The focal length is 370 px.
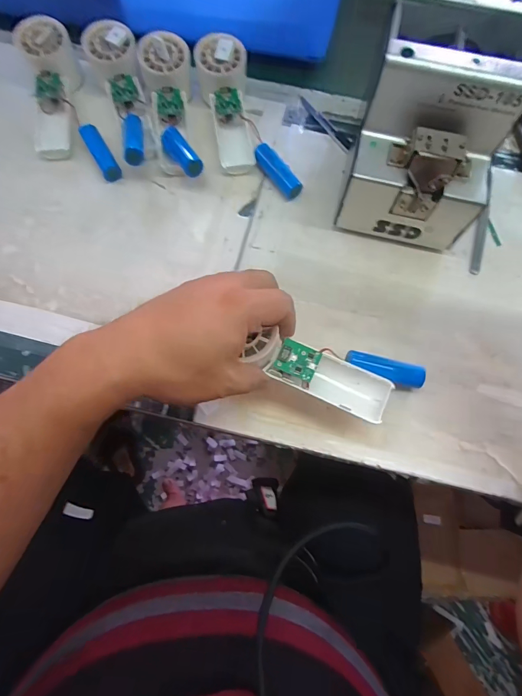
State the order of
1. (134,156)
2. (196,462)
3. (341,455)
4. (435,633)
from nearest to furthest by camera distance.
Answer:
(341,455)
(134,156)
(435,633)
(196,462)

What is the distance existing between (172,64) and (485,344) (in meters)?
0.455

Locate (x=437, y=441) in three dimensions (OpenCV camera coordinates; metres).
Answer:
(0.162, 0.085, 0.337)

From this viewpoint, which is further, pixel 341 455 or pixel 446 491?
pixel 446 491

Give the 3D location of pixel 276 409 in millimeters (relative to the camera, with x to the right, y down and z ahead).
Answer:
(15, 57, 344)

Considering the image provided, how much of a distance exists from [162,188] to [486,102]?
12.57 inches

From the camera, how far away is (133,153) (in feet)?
1.277

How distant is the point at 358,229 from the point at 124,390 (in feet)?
0.968

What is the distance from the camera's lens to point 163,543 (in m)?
0.393

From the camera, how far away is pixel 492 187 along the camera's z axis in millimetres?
432

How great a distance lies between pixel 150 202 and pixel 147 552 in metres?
0.382

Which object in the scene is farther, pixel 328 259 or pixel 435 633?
pixel 435 633

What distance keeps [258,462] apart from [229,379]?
79.0 cm

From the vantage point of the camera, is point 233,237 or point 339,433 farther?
point 233,237

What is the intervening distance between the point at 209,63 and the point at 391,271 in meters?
0.313

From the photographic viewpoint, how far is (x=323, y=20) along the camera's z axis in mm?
444

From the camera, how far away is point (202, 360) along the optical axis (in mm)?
236

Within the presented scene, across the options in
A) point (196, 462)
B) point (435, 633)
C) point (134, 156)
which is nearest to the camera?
point (134, 156)

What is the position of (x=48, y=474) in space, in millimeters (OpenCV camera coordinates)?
(-136, 80, 234)

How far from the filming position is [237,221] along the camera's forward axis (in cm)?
41.0

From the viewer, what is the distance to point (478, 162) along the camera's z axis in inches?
13.25

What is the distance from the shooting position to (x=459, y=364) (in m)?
0.362

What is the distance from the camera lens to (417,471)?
1.074 ft
